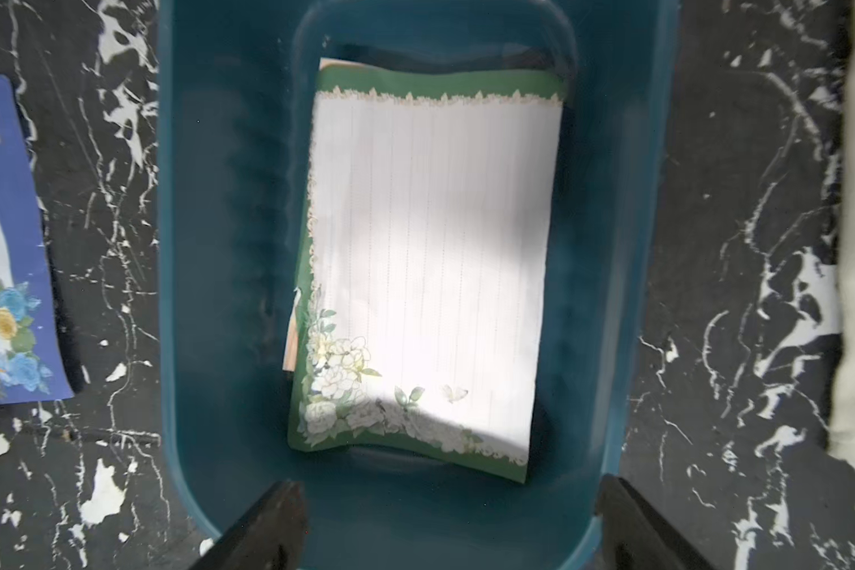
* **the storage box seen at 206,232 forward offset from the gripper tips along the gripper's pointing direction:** 3 inches
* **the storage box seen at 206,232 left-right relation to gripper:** left
